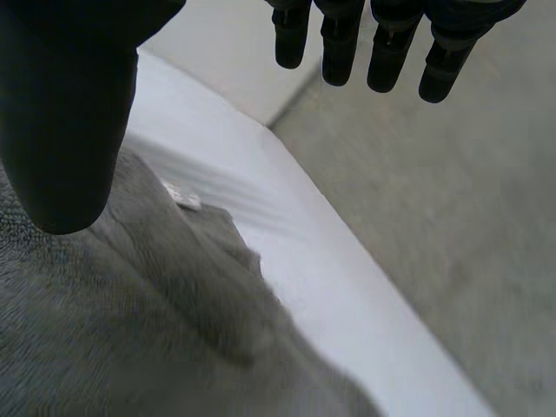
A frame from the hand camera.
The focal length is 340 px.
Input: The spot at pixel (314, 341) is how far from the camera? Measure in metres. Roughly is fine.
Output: 0.32 metres.
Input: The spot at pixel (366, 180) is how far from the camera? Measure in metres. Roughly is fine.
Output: 0.74 metres.
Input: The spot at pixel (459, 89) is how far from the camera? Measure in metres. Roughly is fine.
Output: 0.66 metres.
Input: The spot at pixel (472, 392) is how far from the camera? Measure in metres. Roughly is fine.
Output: 0.53 metres.
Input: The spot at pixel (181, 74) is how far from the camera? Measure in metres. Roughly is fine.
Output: 0.71 metres.
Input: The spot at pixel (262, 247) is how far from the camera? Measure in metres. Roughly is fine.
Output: 0.39 metres.
